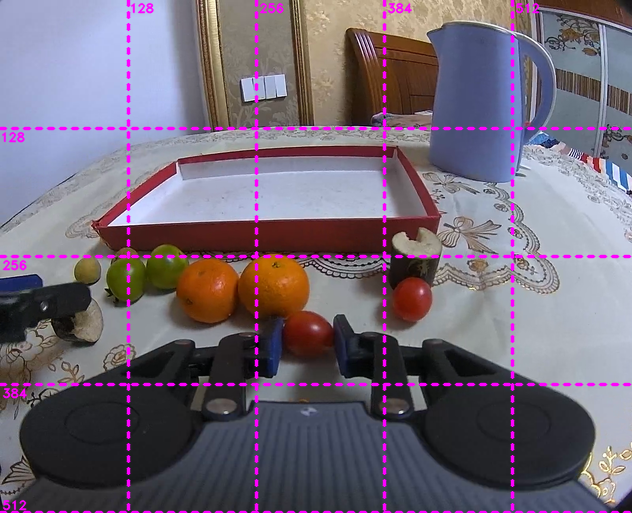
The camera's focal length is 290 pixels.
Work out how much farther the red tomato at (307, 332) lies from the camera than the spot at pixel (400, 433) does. 9.7 cm
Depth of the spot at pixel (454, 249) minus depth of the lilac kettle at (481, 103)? -8.2 cm
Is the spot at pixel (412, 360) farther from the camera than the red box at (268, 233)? no
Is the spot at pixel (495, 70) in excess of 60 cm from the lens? no
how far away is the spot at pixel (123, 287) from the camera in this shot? 18.8 cm
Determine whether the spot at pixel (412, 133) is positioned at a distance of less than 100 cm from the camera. yes
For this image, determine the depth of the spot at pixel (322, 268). 22.1 cm
